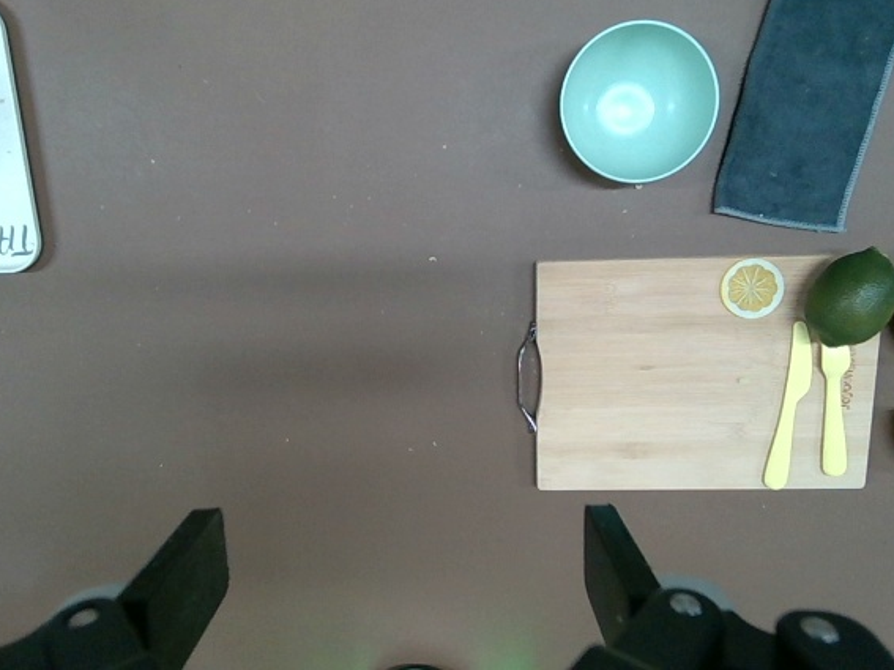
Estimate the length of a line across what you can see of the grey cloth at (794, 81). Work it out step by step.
True span ≈ 12.6 cm
Opposite edges: (747, 66), (878, 108)
Apparent span = √((878 − 747)² + (108 − 66)²) = 138 px
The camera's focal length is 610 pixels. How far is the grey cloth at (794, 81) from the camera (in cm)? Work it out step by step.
Distance from the camera = focal length × true span / apparent span = 610 × 12.6 / 138 = 55.7 cm
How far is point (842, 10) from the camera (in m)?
0.537
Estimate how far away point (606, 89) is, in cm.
55.4
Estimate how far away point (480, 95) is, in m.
0.570
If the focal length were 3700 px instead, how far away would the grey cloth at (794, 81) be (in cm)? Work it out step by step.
Distance from the camera = focal length × true span / apparent span = 3700 × 12.6 / 138 = 337.8 cm
